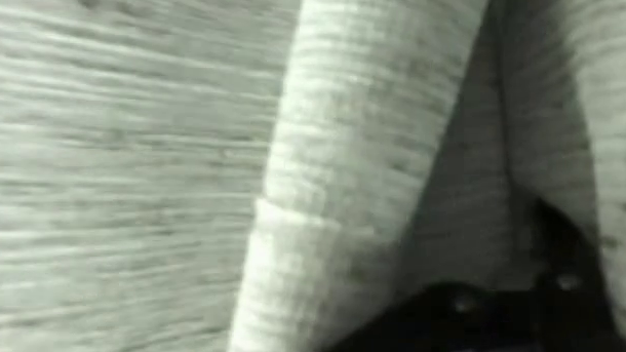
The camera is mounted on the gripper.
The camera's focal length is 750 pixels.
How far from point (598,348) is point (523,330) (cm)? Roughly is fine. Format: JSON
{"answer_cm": 2}

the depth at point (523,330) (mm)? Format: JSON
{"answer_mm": 119}

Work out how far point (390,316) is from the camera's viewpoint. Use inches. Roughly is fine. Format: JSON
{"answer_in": 5}

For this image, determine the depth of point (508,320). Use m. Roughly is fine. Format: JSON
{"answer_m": 0.12}

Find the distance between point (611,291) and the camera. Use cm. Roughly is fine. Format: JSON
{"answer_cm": 12}

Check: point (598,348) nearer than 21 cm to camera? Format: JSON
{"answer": true}

